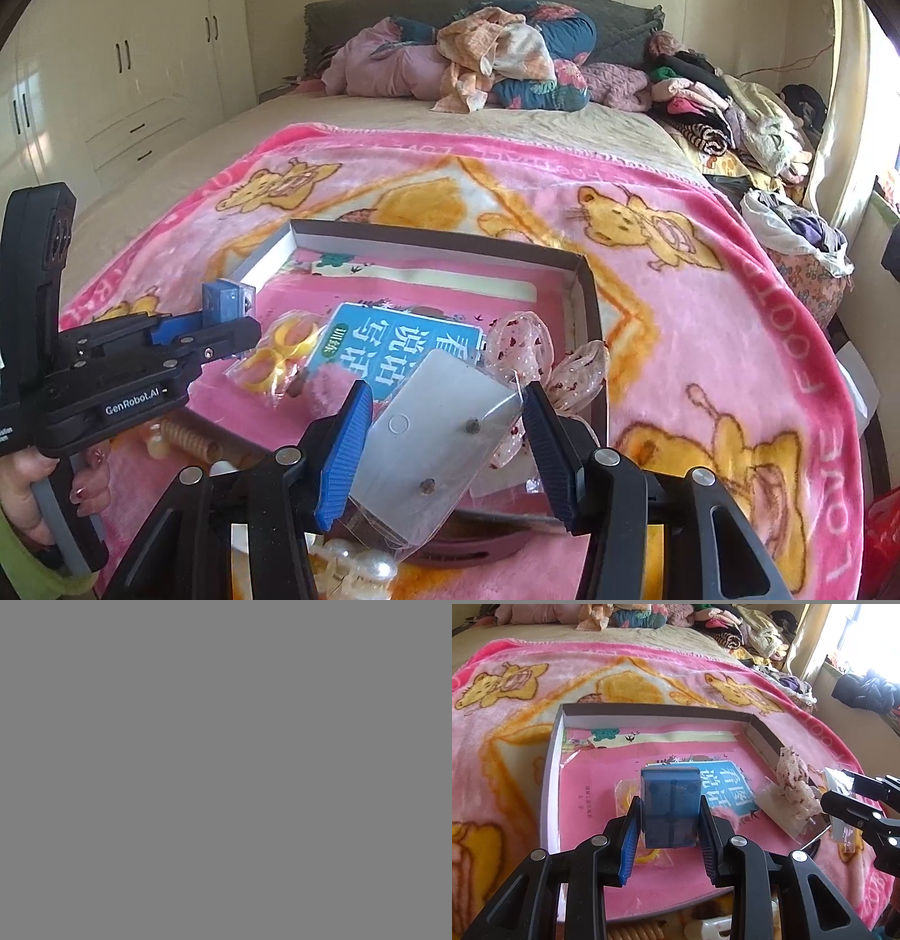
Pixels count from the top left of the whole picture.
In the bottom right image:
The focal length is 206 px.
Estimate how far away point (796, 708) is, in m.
0.479
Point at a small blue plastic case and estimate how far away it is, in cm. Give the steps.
Location: (670, 804)
Edges: (641, 806), (699, 806)
Size in pixels = 699 - 641 = 58 px
Real size ≈ 2.9 cm
Depth = focal length × real size / size in pixels = 206 × 2.9 / 58 = 10.3 cm
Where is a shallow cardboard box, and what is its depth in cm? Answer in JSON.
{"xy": [553, 774], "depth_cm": 16.6}
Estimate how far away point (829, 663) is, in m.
1.282
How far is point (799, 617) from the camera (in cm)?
135.8
